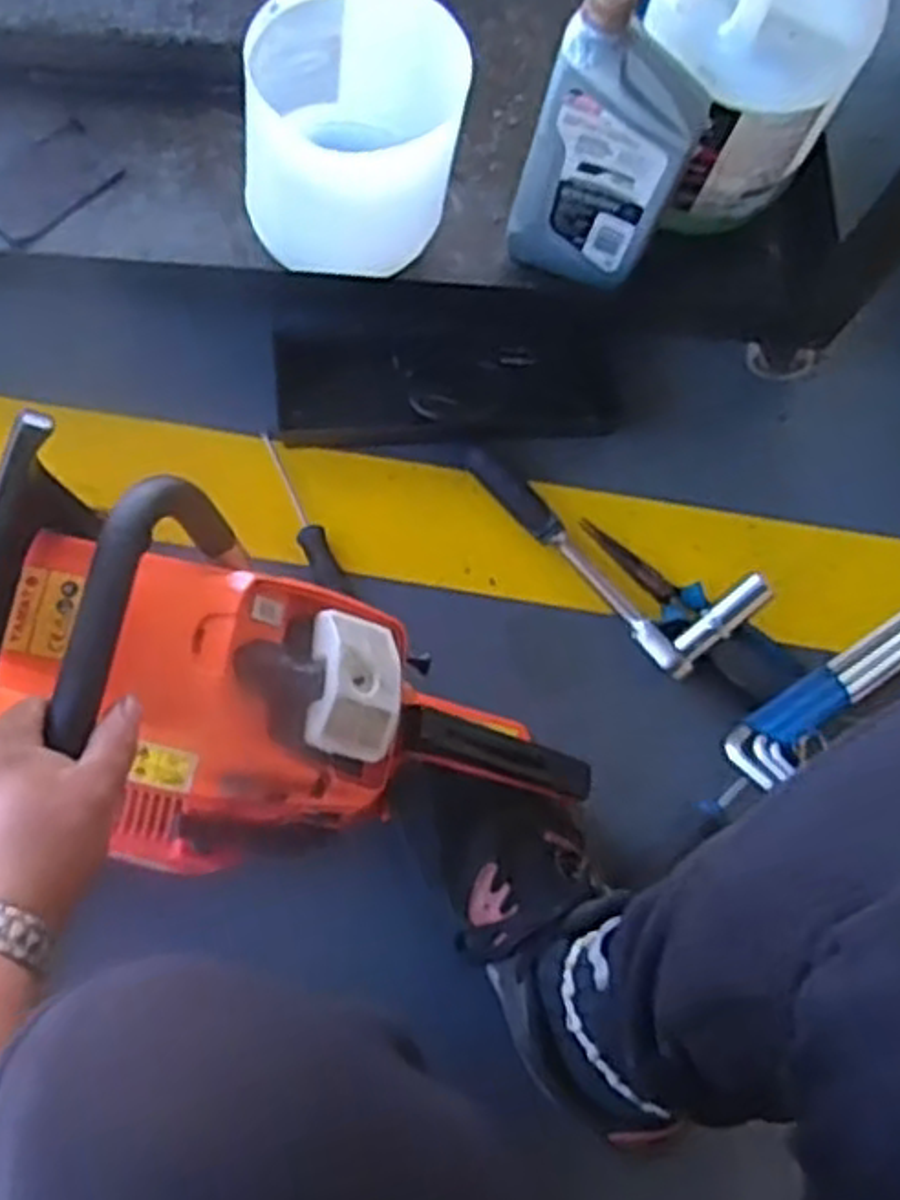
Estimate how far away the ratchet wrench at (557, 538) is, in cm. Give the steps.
Opposite edges: (467, 448), (692, 672)
Physical span parallel to the image plane ≈ 24.3 cm
Span in the image = √((692 - 467)² + (672 - 448)²) = 317 px
Focal length ≈ 1070 px
Distance from the camera = focal length × physical span / span in the image = 1070 × 24.3 / 317 = 82.0 cm
